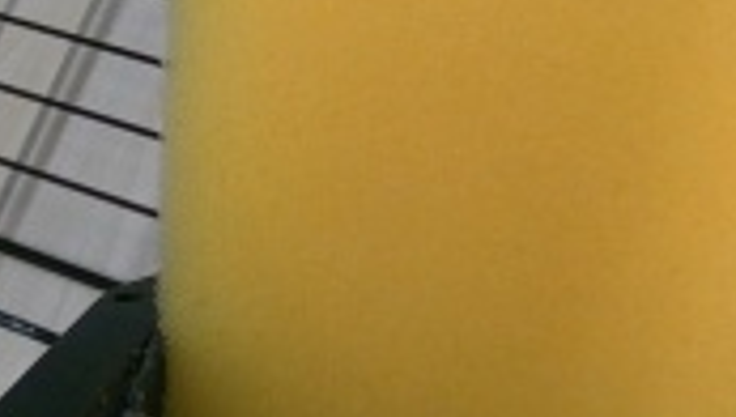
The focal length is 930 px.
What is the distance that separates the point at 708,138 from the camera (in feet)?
0.261

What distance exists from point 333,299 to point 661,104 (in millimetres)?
34

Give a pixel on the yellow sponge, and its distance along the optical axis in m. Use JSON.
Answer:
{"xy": [542, 176], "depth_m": 0.081}

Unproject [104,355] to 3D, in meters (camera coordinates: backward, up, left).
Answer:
(-0.081, -0.013, 0.023)

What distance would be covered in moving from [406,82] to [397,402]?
28 mm

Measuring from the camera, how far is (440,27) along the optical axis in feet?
0.275

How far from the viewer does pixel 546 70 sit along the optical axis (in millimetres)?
82

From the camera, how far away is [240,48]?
86 millimetres

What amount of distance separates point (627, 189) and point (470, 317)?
0.018 m

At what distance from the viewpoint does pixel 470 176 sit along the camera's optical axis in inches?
3.21

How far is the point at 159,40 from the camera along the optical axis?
0.281m

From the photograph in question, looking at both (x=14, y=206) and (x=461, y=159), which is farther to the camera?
(x=14, y=206)

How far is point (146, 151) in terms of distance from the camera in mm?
269

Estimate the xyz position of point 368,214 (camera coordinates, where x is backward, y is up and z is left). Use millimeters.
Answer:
(-82, -1, 0)

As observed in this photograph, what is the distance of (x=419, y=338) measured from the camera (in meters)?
0.080

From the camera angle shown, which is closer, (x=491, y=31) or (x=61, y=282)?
(x=491, y=31)

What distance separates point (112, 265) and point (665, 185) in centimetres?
20.4
